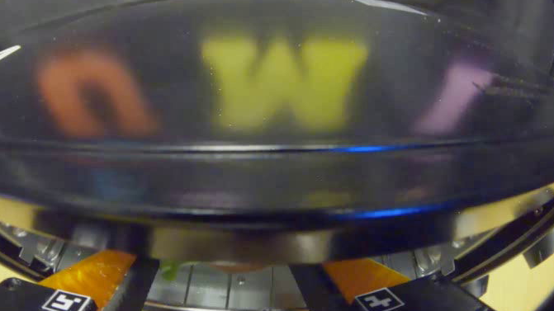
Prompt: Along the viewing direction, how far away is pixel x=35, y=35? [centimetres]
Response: ~34.3 centimetres

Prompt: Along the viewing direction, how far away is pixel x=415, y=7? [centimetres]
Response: ~42.5 centimetres

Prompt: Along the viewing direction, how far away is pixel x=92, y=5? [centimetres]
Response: ~34.4 centimetres

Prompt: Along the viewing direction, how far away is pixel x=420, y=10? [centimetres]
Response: ~42.8 centimetres

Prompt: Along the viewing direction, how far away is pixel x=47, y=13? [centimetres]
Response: ~32.3 centimetres

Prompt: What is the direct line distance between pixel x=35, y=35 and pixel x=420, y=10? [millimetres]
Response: ~860 millimetres

